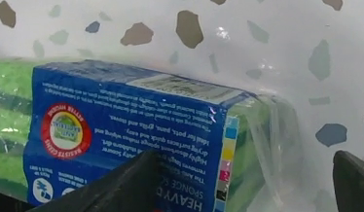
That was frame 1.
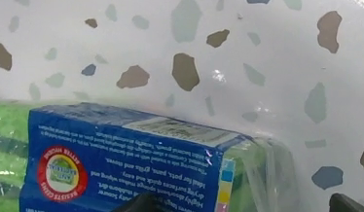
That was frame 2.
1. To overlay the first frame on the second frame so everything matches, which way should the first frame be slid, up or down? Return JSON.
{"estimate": "down"}
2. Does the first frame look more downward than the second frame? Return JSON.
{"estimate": "yes"}
